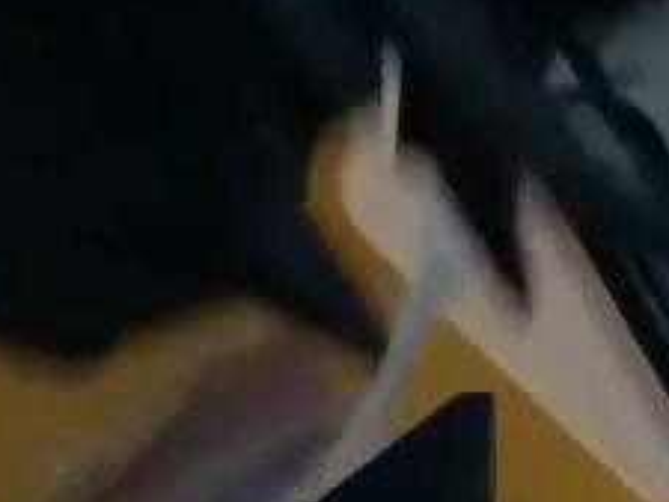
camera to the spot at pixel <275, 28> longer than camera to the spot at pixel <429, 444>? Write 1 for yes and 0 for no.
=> 1
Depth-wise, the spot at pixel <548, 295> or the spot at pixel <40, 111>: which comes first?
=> spot at pixel <40, 111>
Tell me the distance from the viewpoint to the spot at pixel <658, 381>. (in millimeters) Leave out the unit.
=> 464
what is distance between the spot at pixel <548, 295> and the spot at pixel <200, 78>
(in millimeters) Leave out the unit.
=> 336
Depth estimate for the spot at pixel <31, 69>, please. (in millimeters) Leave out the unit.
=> 173
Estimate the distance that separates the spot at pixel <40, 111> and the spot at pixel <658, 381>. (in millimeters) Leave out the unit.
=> 366
